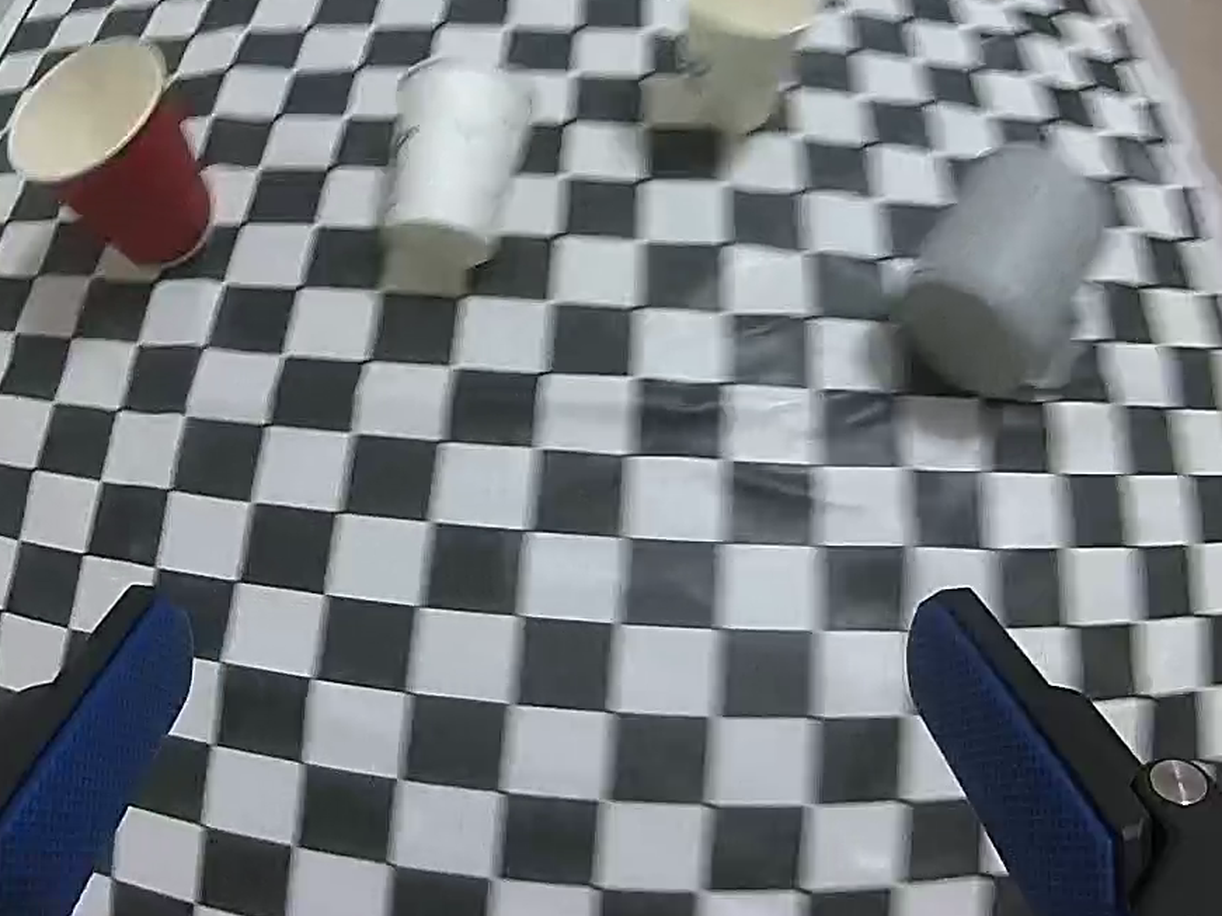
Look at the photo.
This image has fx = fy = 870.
The longest measurement of the white paper cup at column 465, row 119 is around 11.8 centimeters.
The range from the camera to the white paper cup at column 465, row 119 is 41.2 centimeters.
The estimated width of the white paper cup at column 465, row 119 is 5.8 centimeters.
Measured from the camera, the red paper cup at column 98, row 132 is 38.6 centimeters away.
